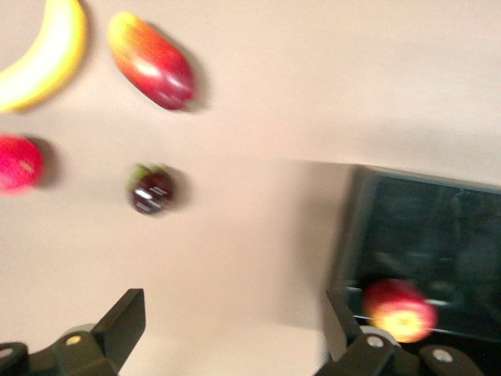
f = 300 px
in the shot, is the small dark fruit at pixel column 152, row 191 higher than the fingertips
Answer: Yes
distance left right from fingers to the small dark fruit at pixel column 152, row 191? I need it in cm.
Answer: 11.3 cm left
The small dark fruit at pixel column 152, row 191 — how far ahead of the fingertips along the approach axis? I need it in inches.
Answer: About 8.2 in
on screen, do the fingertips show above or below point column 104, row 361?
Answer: Above
